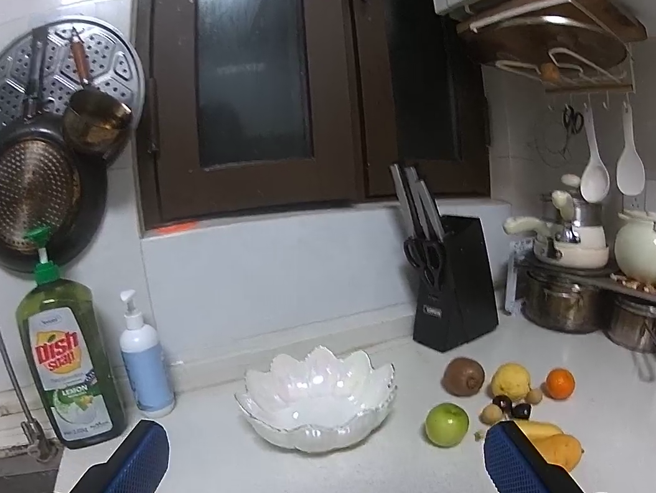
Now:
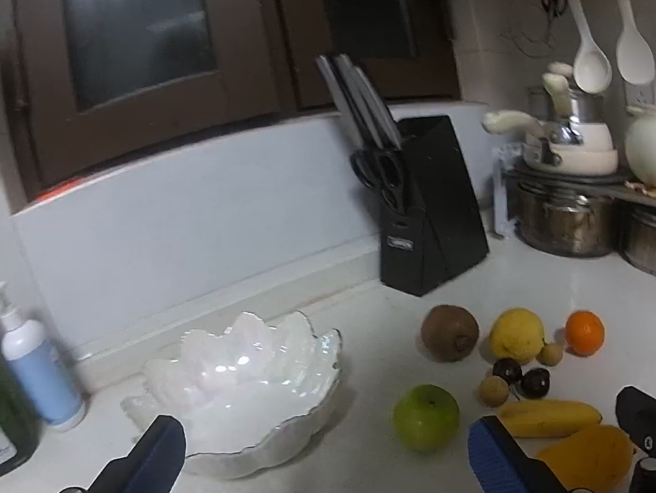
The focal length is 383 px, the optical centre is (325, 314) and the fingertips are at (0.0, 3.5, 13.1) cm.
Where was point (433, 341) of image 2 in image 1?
[452, 380]
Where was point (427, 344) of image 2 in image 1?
[448, 383]
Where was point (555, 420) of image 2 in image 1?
[534, 432]
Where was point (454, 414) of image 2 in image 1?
[466, 425]
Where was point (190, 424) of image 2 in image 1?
[275, 417]
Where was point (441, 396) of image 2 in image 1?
[459, 411]
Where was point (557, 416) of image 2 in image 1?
[535, 430]
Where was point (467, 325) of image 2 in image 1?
[477, 372]
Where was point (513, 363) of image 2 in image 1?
[506, 399]
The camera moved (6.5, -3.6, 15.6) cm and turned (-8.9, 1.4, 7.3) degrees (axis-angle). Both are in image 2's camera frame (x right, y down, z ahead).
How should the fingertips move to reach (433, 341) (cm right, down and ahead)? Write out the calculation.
Match in image 1: (452, 380)
Lens distortion: too large to triangulate
Depth by eye ≈ 36.2 cm
Right of the camera ≈ 10.5 cm
Down from the camera ≈ 2.6 cm
From the fingertips = (right, down, depth) - fingertips = (10.5, 2.6, 36.2) - (0.0, 3.5, 13.1) = (10.5, -0.9, 23.1) cm
Between the fingers? no
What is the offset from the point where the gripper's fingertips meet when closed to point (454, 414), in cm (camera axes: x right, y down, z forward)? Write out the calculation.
Match in image 1: (466, 425)
Lens distortion: large, but it has little effect on this depth
Without the rotation = (466, 425) rotated by (8.9, -1.4, -7.3) degrees = (460, 345)
Shift in y = 345 - 414 = -69 px
Pixels from centre = 345 - 314 = 31 px
Depth = (focal length * move down - pixels from centre * move ahead) / shift = (383 * (-3.6) - 31 * 15.6) / (-69) = (-1378.8 - 483.6) / (-69) = -1862.4 / (-69) = 27.0 cm
Right of the camera ≈ 9.7 cm
Down from the camera ≈ 7.5 cm
From the fingertips = (right, down, depth) - fingertips = (9.7, 7.5, 27.0) - (0.0, 3.5, 13.1) = (9.7, 4.0, 13.9) cm
Between the fingers? no
